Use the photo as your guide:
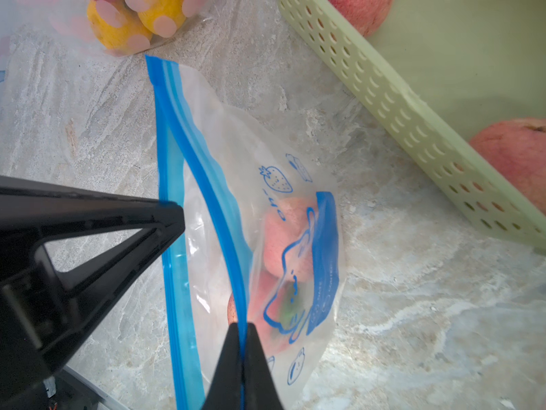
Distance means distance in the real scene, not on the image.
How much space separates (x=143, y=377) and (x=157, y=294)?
0.100m

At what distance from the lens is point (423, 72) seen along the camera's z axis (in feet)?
0.724

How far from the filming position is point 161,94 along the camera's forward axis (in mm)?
89

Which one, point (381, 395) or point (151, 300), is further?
point (151, 300)

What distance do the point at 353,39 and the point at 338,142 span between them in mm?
87

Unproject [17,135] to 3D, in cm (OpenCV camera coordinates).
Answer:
(-43.4, -11.0, 33.6)

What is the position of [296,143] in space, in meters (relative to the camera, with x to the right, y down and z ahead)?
(0.022, -0.059, 0.240)

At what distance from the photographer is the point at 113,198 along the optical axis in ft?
0.295

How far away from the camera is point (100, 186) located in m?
0.291

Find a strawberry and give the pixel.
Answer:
[277,181]

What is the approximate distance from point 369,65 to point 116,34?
261mm

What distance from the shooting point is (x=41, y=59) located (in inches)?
12.89

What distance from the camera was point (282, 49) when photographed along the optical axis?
0.809ft

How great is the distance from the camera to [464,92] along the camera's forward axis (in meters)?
0.215

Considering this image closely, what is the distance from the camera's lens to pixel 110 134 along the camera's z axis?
0.951 feet

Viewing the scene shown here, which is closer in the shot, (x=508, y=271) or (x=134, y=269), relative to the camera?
(x=134, y=269)

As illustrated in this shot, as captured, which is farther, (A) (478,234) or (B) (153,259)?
(A) (478,234)

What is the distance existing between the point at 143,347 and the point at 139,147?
0.236 metres
